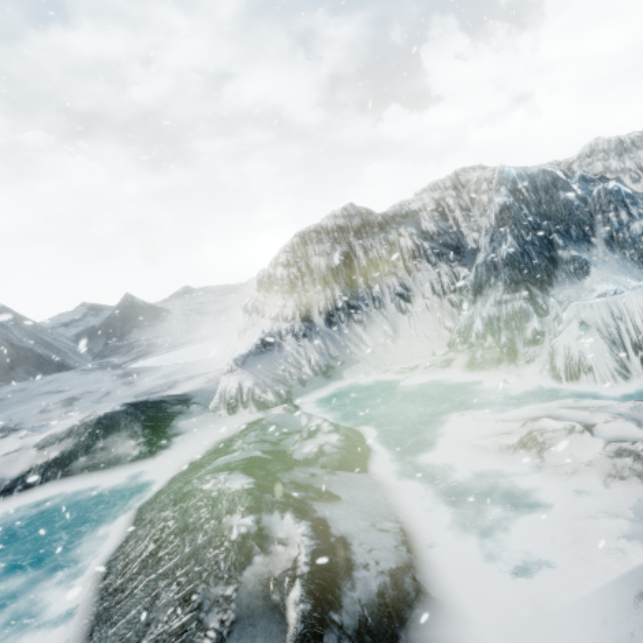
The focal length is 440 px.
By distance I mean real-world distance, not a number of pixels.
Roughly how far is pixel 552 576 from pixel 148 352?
85.4ft

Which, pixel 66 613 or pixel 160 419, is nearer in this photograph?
pixel 66 613

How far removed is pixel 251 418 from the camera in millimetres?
10811

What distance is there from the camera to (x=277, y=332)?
14117 millimetres

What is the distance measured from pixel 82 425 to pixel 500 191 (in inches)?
571

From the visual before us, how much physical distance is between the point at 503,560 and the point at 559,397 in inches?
184

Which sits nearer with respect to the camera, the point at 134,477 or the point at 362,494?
the point at 362,494

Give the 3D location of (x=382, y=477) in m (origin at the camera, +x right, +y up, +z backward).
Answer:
(0.96, -2.41, -6.79)

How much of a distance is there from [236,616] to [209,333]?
2552 cm

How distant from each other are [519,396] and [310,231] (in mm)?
9877

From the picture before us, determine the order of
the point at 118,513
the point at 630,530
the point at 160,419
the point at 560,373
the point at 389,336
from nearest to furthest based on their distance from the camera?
the point at 630,530
the point at 118,513
the point at 560,373
the point at 160,419
the point at 389,336

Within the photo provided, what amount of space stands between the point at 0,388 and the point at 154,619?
2399 cm

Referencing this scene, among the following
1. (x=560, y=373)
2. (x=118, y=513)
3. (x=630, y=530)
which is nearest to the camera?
(x=630, y=530)

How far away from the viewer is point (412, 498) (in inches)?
241

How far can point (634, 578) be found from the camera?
3938 millimetres

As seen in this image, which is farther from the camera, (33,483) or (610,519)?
(33,483)

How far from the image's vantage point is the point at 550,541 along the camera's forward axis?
187 inches

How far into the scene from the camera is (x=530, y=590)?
422 centimetres

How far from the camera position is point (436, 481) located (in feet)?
21.8

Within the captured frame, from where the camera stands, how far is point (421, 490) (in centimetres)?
637

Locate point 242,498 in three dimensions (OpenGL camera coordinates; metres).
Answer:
(-0.96, -2.17, -5.41)

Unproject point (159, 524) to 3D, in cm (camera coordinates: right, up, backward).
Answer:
(-208, -261, -573)

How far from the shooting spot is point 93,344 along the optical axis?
37.4 m
